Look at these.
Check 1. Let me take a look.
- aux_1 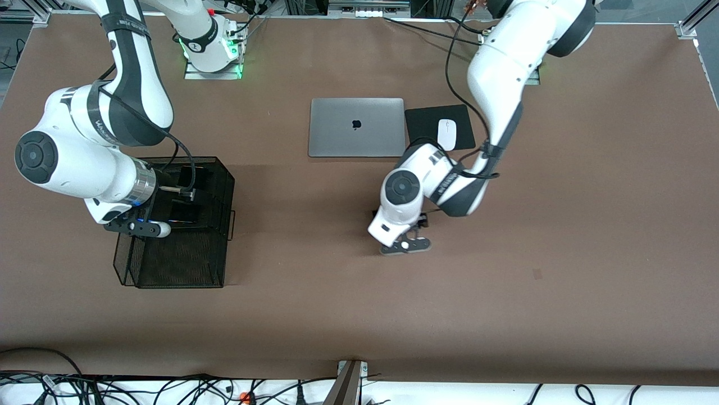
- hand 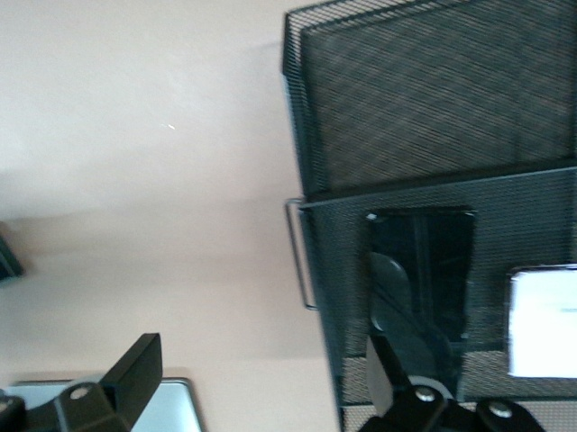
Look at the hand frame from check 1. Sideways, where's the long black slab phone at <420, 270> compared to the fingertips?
right: 106 millimetres
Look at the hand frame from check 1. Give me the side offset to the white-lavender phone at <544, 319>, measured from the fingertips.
right: 185 millimetres
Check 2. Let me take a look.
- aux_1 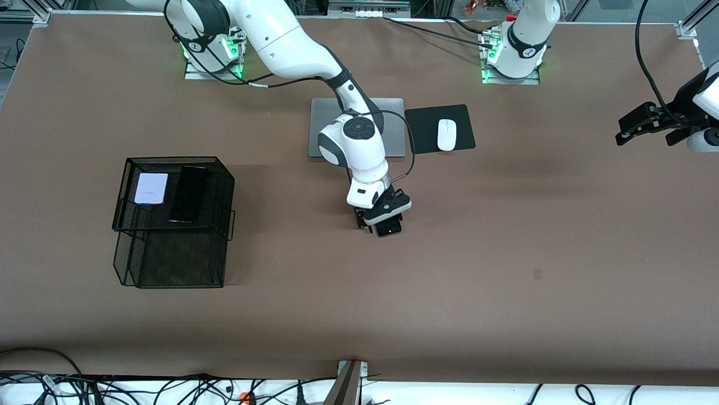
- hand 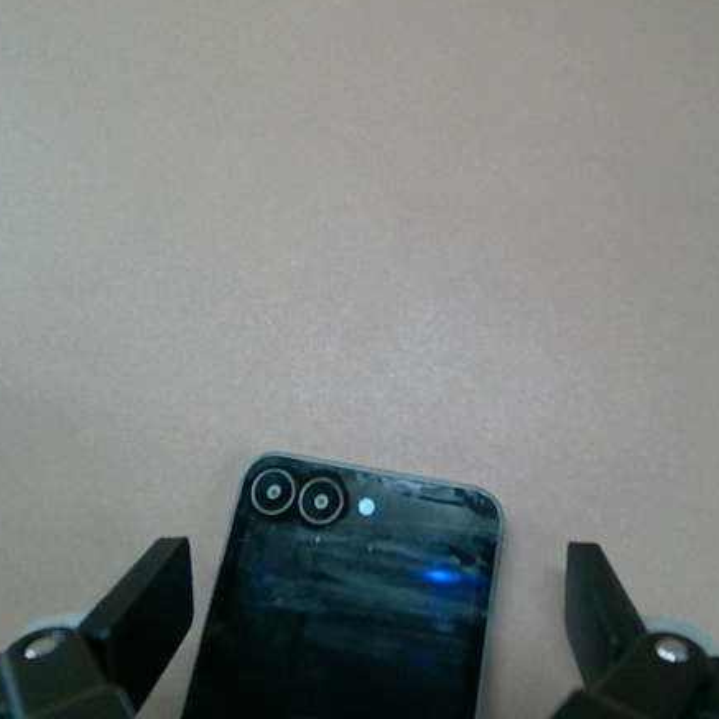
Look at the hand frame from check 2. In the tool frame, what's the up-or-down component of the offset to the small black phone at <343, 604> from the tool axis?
down: 12 millimetres
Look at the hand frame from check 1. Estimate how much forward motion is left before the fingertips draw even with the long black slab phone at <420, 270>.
89 millimetres
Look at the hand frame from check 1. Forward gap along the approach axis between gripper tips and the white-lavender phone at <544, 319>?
68 millimetres
